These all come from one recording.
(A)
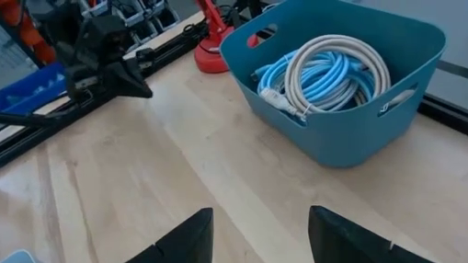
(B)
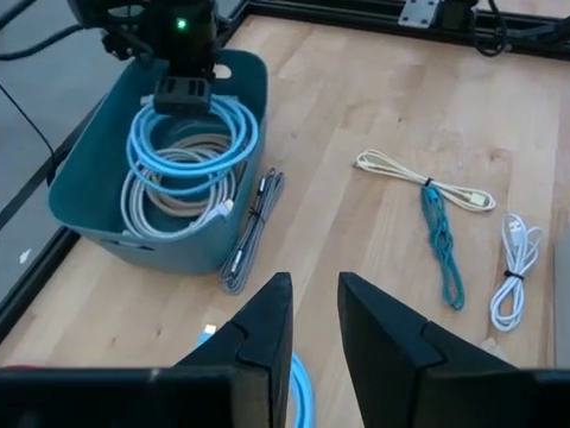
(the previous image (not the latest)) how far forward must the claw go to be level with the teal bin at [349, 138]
about 22.6 cm
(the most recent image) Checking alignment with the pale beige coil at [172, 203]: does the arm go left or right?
left
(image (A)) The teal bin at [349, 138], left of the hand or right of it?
right
